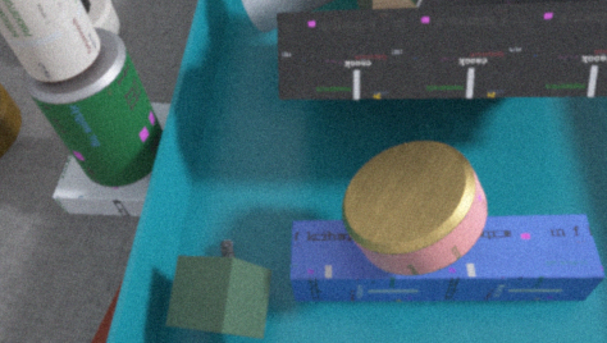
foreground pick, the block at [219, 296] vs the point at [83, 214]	block at [219, 296]
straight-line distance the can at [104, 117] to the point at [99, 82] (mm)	27
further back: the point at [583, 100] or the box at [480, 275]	point at [583, 100]
